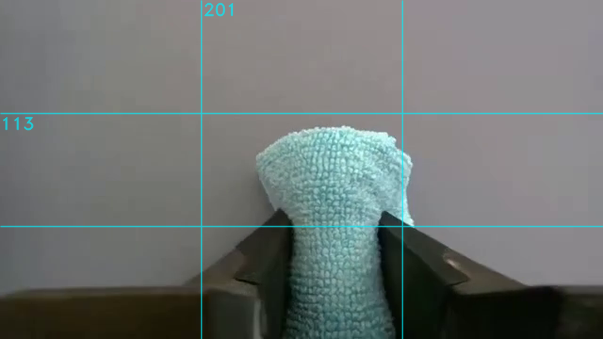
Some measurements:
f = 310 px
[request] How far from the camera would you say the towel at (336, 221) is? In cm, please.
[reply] 9.0 cm.
